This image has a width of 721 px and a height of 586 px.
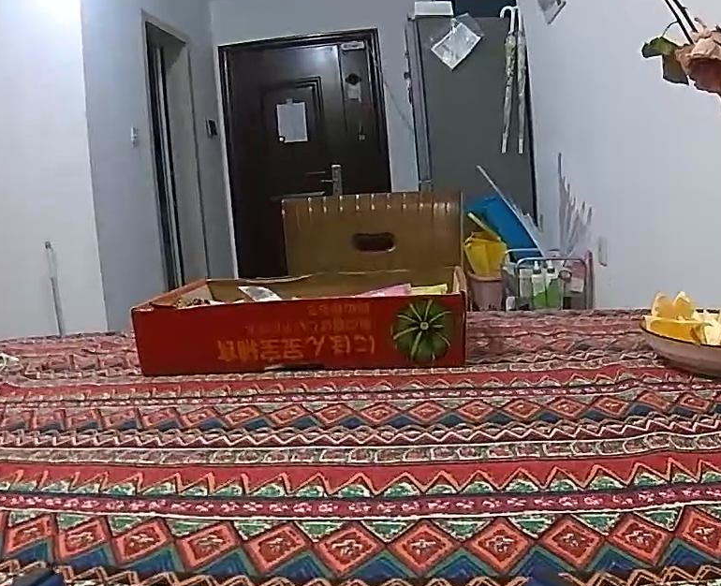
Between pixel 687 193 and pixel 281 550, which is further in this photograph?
pixel 687 193

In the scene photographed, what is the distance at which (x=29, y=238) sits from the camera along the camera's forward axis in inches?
119.15

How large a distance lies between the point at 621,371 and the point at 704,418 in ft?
0.423

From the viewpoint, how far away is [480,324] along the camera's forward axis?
33.12 inches

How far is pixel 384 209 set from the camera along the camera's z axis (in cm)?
155.2

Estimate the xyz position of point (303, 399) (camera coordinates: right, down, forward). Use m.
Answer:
(-0.047, 0.087, 0.569)

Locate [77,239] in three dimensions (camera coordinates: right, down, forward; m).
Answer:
(-1.285, -0.279, 3.014)

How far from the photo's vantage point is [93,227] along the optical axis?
3002mm

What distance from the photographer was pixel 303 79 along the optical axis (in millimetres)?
5032

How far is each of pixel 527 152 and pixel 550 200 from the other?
431 millimetres

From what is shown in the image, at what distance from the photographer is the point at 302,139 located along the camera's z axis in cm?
509.9

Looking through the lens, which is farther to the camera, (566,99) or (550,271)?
(566,99)

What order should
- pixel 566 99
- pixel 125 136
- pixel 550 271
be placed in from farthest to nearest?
pixel 125 136, pixel 566 99, pixel 550 271

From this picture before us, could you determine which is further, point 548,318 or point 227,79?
point 227,79

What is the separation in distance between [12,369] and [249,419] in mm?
410

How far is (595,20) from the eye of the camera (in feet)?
6.331

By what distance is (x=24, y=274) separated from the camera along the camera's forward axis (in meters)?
3.051

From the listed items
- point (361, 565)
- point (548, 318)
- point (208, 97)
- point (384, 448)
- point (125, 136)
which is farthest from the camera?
point (208, 97)

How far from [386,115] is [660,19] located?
3735 millimetres

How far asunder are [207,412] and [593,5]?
1.876 metres

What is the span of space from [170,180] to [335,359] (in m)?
3.796

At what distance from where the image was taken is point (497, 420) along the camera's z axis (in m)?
0.491

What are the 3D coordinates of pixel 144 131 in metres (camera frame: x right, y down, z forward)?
(-1.168, -0.926, 3.674)
